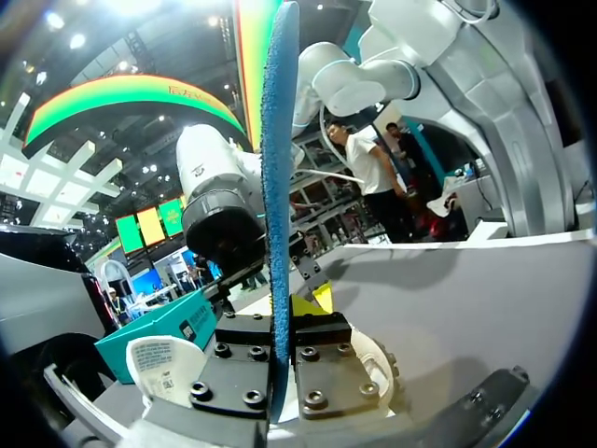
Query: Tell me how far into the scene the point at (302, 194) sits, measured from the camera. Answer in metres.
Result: Roughly 2.4 m from the viewpoint.
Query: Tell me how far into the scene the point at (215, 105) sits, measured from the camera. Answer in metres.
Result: Roughly 4.3 m from the viewpoint.
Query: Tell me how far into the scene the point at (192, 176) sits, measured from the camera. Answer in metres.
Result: Roughly 0.2 m from the viewpoint.
